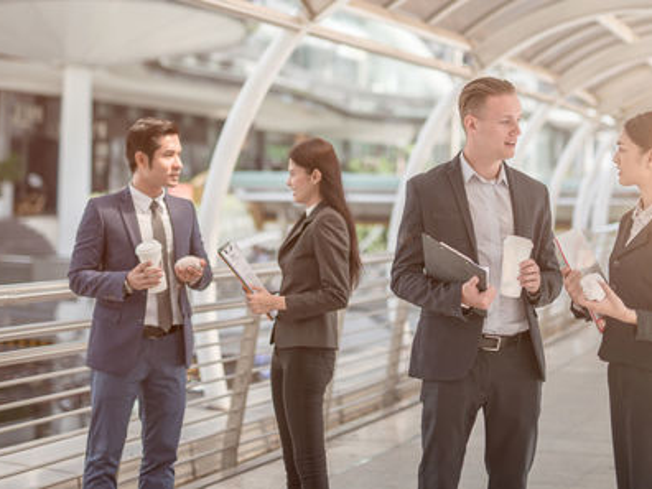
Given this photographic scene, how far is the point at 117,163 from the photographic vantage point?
41122mm

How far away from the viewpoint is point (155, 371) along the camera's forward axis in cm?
376

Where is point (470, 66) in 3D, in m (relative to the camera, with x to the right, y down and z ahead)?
(1.29, -1.59, 9.24)

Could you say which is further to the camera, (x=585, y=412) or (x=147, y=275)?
(x=585, y=412)

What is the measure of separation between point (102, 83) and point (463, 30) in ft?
90.5

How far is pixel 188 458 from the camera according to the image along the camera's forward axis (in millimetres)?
5142

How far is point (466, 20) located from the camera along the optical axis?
8.89m

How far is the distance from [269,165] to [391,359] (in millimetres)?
42237

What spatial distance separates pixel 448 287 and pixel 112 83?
110 feet

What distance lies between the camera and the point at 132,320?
3.67 m

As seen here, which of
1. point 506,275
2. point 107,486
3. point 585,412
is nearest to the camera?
point 506,275

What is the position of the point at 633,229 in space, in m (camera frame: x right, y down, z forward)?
(0.95, -0.05, 3.16)

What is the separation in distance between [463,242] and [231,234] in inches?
1180

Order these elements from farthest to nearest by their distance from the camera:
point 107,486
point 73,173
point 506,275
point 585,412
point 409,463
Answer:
1. point 73,173
2. point 585,412
3. point 409,463
4. point 107,486
5. point 506,275

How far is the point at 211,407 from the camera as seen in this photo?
6627 mm

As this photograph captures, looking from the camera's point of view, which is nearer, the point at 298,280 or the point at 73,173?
the point at 298,280

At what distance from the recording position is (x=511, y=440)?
3.25m

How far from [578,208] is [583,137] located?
2.30 m

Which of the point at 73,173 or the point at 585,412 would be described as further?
the point at 73,173

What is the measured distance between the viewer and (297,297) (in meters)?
3.73

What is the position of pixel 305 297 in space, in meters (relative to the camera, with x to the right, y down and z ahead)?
(-0.07, 0.19, 3.74)

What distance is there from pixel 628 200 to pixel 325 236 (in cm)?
3241

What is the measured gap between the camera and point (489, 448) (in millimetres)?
3282
